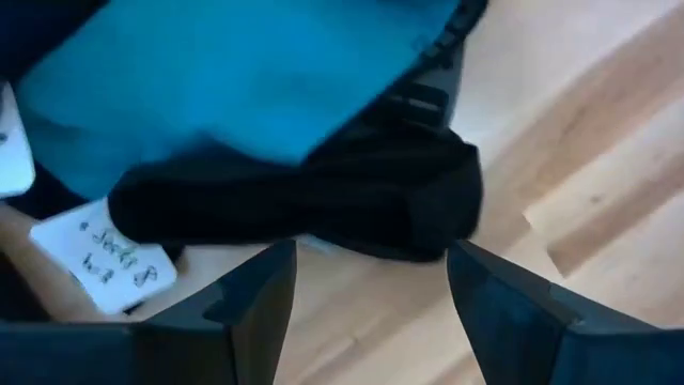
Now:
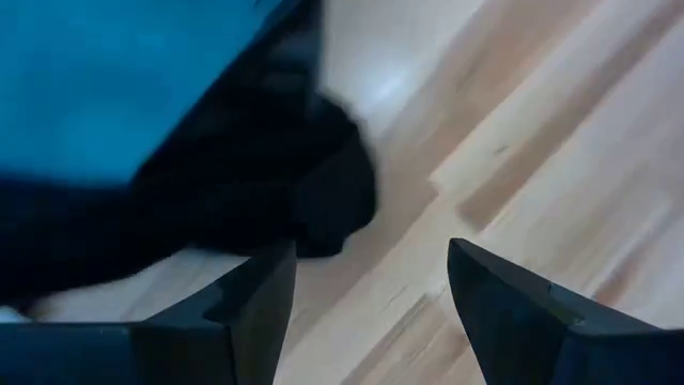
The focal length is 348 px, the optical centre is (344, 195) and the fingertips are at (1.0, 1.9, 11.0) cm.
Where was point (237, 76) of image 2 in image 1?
[394, 95]
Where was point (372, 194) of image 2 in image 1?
[476, 214]
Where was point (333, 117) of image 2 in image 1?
[457, 141]
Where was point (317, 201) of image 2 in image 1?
[430, 210]
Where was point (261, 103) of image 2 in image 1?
[405, 120]
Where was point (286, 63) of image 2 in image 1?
[427, 93]
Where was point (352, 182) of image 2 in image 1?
[461, 199]
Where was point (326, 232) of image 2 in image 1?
[429, 240]
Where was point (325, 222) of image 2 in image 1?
[430, 231]
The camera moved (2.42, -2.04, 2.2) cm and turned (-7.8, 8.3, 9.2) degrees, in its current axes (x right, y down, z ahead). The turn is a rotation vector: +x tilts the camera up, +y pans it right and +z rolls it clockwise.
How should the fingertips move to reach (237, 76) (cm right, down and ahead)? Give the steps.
Same point in image 1: (394, 95)
Lens distortion: small
Without the rotation = (394, 95) rotated by (7.8, -8.3, -9.2) degrees = (323, 39)
Parallax in x = 323 - 237 = 86 px
Pixels from centre = 323 - 344 = -21 px
Depth = (focal length × move right - pixels from centre × move ahead) / parallax = (348 × 2.42 - (-21) × 2.2) / 86 = (842.16 - (-46.2)) / 86 = 888.36 / 86 = 10.3 cm
Right of the camera = (x - centre x) × depth / focal length = (237 - 344) × 10.3 / 348 = -3.2 cm
Down from the camera = (y - centre y) × depth / focal length = (76 - 195) × 10.3 / 348 = -3.5 cm
From the fingertips = (right, down, depth) - fingertips = (-3.2, -3.5, 10.3) - (1.0, 1.9, 11.0) = (-4.2, -5.4, -0.7) cm
Between the fingers? no
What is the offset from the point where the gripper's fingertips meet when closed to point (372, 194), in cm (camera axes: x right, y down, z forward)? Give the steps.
Same point in image 1: (476, 214)
Lens distortion: small
Without the rotation = (476, 214) rotated by (7.8, -8.3, -9.2) degrees = (419, 150)
Parallax in x = 419 - 372 = 47 px
Pixels from centre = 419 - 344 = 75 px
Depth = (focal length × move right - pixels from centre × move ahead) / parallax = (348 × 2.42 - 75 × 2.2) / 47 = (842.16 - 165) / 47 = 677.16 / 47 = 14.4 cm
Right of the camera = (x - centre x) × depth / focal length = (372 - 344) × 14.4 / 348 = 1.2 cm
Down from the camera = (y - centre y) × depth / focal length = (194 - 195) × 14.4 / 348 = 0.0 cm
From the fingertips = (right, down, depth) - fingertips = (1.2, 0.0, 14.4) - (1.0, 1.9, 11.0) = (0.2, -1.9, 3.4) cm
Between the fingers? no
